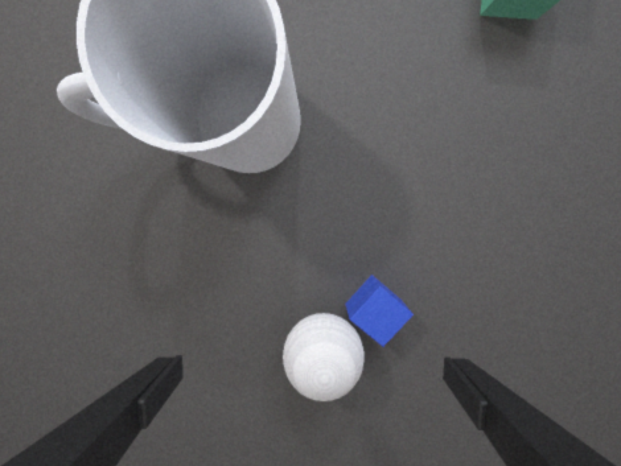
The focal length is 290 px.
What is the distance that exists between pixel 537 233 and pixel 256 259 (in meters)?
0.22

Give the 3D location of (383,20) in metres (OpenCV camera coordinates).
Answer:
(0.052, -0.151, 0.203)

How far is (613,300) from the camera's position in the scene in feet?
0.74

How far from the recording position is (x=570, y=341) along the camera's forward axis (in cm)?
23.1

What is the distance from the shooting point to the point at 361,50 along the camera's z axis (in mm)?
206

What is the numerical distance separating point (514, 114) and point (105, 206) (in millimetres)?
313

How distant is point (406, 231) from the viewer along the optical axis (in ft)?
0.73

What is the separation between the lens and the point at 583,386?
235 mm

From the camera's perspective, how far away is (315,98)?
0.21m

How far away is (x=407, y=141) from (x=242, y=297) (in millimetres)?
174

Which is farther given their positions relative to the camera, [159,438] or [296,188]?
[159,438]

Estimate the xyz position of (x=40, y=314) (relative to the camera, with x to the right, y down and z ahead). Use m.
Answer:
(-0.213, 0.064, 0.236)

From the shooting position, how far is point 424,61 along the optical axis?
20.6cm

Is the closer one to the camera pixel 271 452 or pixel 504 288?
pixel 504 288

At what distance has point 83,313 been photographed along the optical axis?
0.23 meters

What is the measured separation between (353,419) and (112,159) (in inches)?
11.00

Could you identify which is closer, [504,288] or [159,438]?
[504,288]
